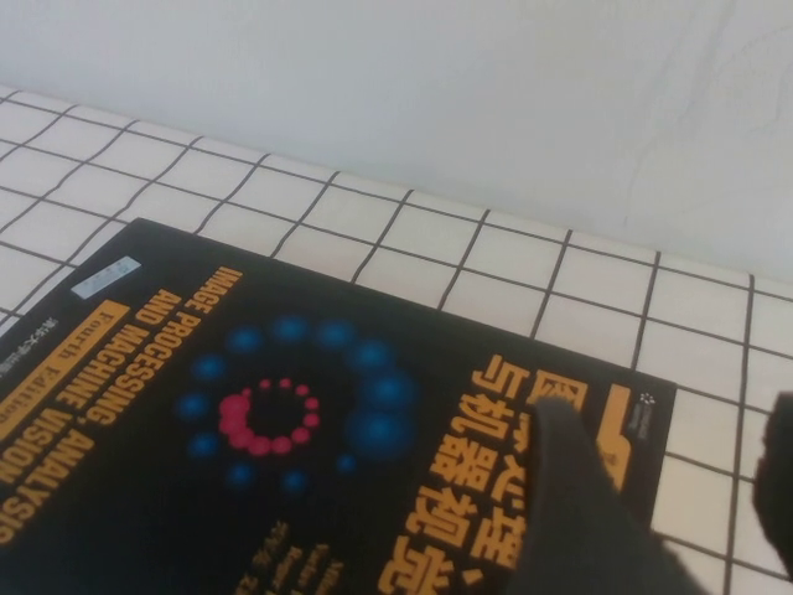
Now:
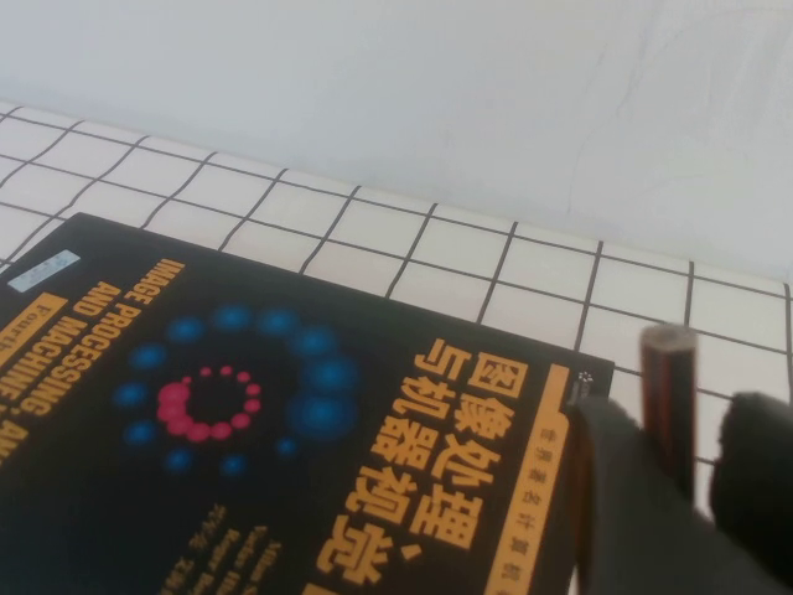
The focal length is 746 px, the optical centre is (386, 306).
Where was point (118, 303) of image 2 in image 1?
[179, 311]
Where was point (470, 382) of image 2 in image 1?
[528, 401]
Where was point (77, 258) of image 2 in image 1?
[138, 265]
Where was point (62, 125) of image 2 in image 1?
[117, 125]
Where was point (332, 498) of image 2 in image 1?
[392, 519]
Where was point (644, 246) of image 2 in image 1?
[703, 257]
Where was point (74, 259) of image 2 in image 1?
[135, 266]
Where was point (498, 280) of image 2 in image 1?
[553, 291]
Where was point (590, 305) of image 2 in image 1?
[647, 319]
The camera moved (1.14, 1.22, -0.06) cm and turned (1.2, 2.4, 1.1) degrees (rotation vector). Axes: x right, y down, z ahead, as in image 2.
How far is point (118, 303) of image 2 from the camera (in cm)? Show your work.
In image 1: (179, 311)
Lens distortion: small
Corrected for the turn = (179, 311) rotated by (-1.2, -2.4, -1.1) degrees = (145, 331)
Shift in y = 331 - 303 = 28 px
Pixels from centre = 331 - 306 = 25 px
Depth = (focal length * move down - pixels from centre * move ahead) / shift = (746 * 1.22 - 25 * (-0.06)) / 28 = (910.12 - (-1.5)) / 28 = 911.62 / 28 = 32.6 cm
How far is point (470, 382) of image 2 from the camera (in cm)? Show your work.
In image 1: (528, 401)
Lens distortion: small
Corrected for the turn = (528, 401) rotated by (-1.2, -2.4, -1.1) degrees = (498, 414)
Shift in y = 414 - 382 = 32 px
Pixels from centre = 414 - 306 = 108 px
Depth = (focal length * move down - pixels from centre * move ahead) / shift = (746 * 1.22 - 108 * (-0.06)) / 32 = (910.12 - (-6.48)) / 32 = 916.6 / 32 = 28.6 cm
